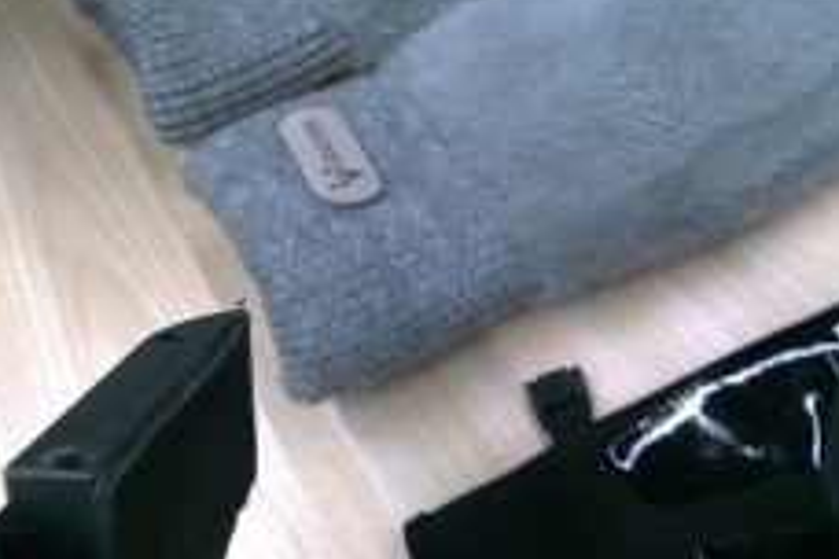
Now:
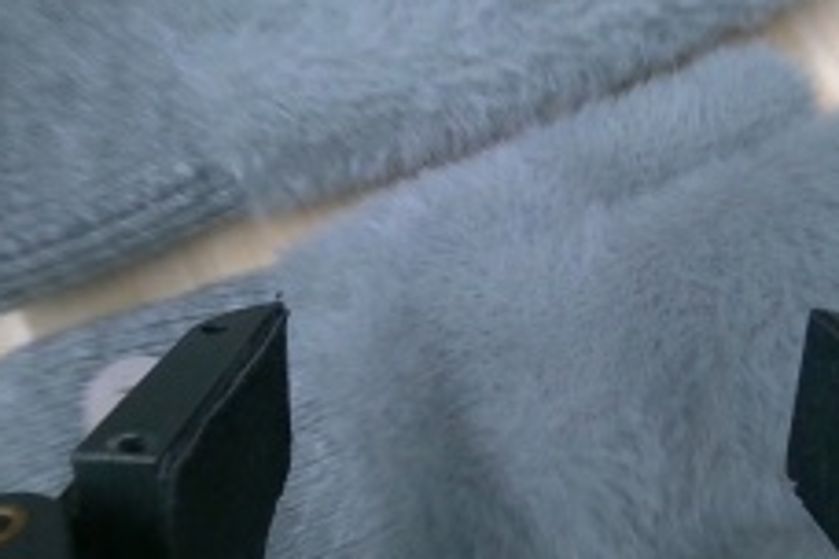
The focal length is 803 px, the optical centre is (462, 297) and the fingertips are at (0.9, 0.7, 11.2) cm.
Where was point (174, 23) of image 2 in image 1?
out of view
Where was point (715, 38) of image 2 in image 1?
out of view
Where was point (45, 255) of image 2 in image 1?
[228, 84]
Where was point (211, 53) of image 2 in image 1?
out of view
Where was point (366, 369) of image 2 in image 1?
[460, 89]
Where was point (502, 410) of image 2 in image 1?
[553, 81]
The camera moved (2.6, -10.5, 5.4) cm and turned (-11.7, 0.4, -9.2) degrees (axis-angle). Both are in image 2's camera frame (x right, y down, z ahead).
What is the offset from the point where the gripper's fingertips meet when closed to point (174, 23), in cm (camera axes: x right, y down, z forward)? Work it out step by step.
Same point in image 1: out of view, so can't triangulate
Estimated depth ≈ 16.2 cm
Right of the camera = (x − centre x) × depth ÷ focal length = (174 − 462) × 16.2 ÷ 803 = -5.8 cm
Down from the camera = (y − centre y) × depth ÷ focal length = (23 − 297) × 16.2 ÷ 803 = -5.5 cm
Offset = (right, down, depth) − fingertips = (-5.8, -5.5, 16.2) − (0.9, 0.7, 11.2) = (-6.7, -6.2, 5.0) cm
Between the fingers? no
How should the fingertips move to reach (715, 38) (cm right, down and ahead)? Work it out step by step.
Same point in image 1: out of view, so can't triangulate
Estimated depth ≈ 16.8 cm
Right of the camera = (x − centre x) × depth ÷ focal length = (715 − 462) × 16.8 ÷ 803 = 5.3 cm
Down from the camera = (y − centre y) × depth ÷ focal length = (38 − 297) × 16.8 ÷ 803 = -5.4 cm
Offset = (right, down, depth) − fingertips = (5.3, -5.4, 16.8) − (0.9, 0.7, 11.2) = (4.4, -6.1, 5.6) cm
Between the fingers? no
